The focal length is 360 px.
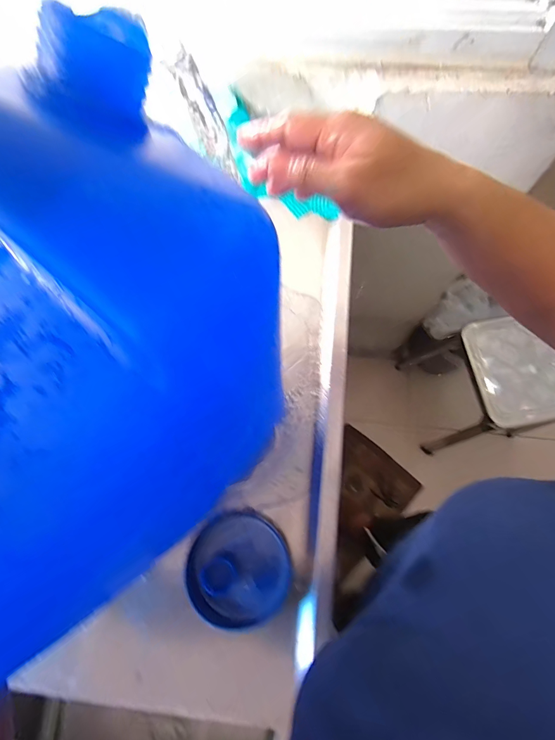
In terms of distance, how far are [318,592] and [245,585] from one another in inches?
3.39

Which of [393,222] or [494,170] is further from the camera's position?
[494,170]

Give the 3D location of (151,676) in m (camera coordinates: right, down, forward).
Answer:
(-0.142, 0.346, 0.406)

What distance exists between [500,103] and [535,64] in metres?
0.050

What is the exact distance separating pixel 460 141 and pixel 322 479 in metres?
0.544

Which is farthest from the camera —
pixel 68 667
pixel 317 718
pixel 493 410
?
pixel 493 410

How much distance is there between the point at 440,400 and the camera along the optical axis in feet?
4.309

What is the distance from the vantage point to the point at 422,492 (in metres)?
1.278

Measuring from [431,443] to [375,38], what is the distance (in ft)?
3.855

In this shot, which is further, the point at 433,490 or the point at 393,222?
the point at 433,490

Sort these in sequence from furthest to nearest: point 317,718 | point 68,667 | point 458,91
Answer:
point 458,91 → point 68,667 → point 317,718

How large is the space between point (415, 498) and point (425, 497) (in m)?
0.035

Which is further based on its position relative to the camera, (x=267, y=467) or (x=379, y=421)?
(x=379, y=421)

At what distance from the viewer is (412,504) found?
126.5cm

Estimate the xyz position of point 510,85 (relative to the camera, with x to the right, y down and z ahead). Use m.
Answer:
(0.303, -0.368, 0.467)

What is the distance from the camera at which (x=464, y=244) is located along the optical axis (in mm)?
265

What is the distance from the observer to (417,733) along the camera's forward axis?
179mm

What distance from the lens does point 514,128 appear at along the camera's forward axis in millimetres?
512

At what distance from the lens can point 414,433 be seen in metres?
1.329

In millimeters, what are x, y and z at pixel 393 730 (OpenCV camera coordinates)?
(60, 185, 185)

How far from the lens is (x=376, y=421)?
134.7cm

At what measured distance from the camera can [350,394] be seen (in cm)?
135.2

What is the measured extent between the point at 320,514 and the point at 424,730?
0.266 meters
